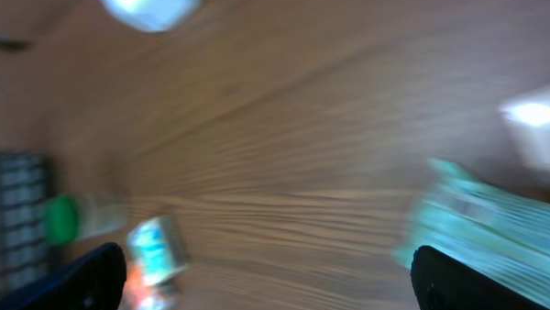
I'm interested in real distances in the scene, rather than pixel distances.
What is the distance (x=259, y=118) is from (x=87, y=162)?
399 mm

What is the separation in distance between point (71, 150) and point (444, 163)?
633 mm

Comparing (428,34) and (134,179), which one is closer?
(428,34)

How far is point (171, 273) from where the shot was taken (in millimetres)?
361

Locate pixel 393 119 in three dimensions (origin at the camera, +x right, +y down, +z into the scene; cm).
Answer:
(9.2, -2.8, 23.2)

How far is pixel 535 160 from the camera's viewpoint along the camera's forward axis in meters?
0.185

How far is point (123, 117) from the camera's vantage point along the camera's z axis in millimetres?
460

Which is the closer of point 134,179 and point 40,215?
point 134,179

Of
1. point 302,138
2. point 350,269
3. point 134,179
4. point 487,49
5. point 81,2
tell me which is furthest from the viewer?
point 81,2

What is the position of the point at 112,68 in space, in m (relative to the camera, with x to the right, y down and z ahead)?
(-0.266, -0.142, 0.477)

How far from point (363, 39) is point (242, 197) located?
7.63 inches

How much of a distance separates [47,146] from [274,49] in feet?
2.029

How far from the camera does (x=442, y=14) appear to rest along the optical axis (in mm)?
212

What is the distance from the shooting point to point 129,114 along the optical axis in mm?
448

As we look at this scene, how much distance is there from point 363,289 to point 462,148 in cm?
13.6

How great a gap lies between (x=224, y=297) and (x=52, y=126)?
55.2 cm

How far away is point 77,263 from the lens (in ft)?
0.248

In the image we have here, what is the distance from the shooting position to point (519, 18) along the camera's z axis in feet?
0.617

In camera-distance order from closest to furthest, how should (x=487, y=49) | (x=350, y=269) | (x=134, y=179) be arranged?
(x=487, y=49), (x=350, y=269), (x=134, y=179)

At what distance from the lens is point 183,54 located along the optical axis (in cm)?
37.3

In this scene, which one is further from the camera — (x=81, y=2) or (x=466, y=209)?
(x=81, y=2)

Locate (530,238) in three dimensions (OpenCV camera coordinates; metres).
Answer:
(0.154, 0.051, 0.181)

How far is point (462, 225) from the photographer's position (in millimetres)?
202
